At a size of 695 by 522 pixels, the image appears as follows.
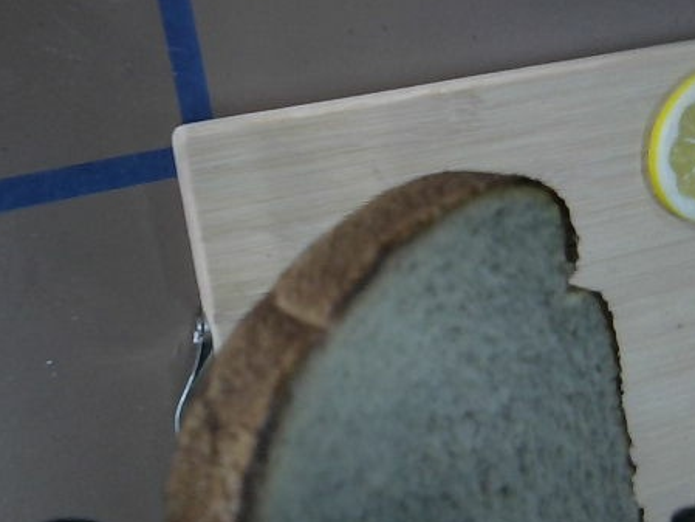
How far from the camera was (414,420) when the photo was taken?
0.451 ft

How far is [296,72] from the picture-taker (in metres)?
0.230

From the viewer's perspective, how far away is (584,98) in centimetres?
25.8

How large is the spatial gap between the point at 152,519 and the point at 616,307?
194 millimetres

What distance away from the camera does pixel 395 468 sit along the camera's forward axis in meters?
0.134

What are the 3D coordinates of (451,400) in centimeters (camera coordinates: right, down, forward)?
(2.0, 2.7, 14.5)

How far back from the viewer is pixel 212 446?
11.3cm

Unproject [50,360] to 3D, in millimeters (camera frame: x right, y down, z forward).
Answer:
(-97, 32, 230)

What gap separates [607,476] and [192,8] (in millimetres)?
176

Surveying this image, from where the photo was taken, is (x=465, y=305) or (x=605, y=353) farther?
(x=605, y=353)

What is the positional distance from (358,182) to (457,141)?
3.8cm

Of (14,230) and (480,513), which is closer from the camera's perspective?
(480,513)

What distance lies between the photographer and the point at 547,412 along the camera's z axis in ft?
0.551

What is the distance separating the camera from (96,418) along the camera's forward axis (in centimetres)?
24.0

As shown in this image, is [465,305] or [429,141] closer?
[465,305]

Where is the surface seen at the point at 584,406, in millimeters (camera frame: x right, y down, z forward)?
(57, 35, 179)

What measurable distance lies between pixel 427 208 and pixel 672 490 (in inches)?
10.02

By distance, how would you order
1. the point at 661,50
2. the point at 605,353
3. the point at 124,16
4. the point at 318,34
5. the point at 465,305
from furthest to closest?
the point at 661,50 → the point at 318,34 → the point at 124,16 → the point at 605,353 → the point at 465,305

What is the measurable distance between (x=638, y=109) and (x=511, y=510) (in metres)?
0.168

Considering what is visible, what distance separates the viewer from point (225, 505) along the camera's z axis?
0.109 meters

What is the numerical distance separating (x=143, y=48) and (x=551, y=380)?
5.87 inches

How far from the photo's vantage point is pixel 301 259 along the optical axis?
0.449 feet

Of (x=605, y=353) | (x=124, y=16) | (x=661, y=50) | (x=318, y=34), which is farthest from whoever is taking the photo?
(x=661, y=50)
